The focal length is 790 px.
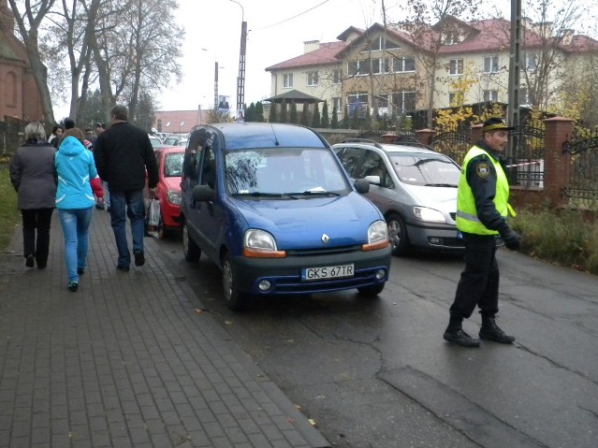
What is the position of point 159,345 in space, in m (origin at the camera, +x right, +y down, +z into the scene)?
(-1.18, 1.03, 6.71)

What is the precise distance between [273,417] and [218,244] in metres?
3.63

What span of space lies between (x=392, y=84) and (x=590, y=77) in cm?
1011

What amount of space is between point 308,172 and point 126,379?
3967mm

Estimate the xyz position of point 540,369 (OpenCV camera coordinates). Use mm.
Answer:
(1875, 1134, 6109)

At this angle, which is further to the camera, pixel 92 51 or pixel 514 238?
pixel 92 51

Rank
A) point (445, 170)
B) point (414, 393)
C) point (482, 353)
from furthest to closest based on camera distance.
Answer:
point (445, 170) > point (482, 353) > point (414, 393)

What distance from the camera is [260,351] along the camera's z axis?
6.64 meters

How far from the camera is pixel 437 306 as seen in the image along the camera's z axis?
839cm

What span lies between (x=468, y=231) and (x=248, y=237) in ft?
7.14

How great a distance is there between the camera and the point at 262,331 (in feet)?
23.9

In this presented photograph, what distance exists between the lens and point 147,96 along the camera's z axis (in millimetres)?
75045

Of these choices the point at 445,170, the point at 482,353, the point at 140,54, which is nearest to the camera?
the point at 482,353

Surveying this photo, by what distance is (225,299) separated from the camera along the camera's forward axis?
854 centimetres

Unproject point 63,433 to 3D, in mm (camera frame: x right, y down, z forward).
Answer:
(-1393, 1239, 4704)

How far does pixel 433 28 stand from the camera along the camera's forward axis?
32.3 m

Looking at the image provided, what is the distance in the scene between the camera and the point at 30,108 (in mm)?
73373

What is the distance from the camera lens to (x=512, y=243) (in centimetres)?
616

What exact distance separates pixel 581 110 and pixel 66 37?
27.5 m

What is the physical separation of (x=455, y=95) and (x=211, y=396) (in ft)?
107

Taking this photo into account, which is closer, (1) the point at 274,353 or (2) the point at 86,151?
(1) the point at 274,353

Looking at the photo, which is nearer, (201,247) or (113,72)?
(201,247)

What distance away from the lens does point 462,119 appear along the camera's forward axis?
3108 centimetres
